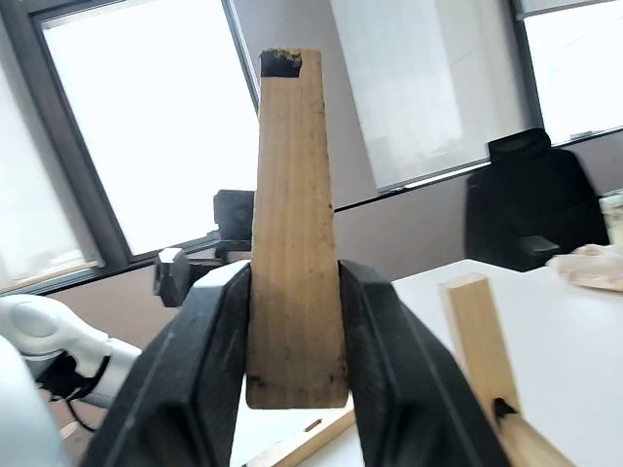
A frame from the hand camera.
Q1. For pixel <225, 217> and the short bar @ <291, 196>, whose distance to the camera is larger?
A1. Pixel <225, 217>.

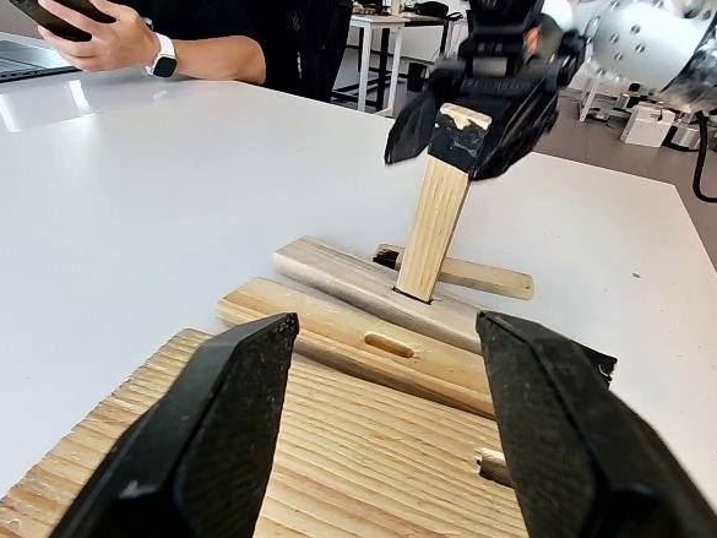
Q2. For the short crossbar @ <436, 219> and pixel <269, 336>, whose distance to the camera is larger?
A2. The short crossbar @ <436, 219>.

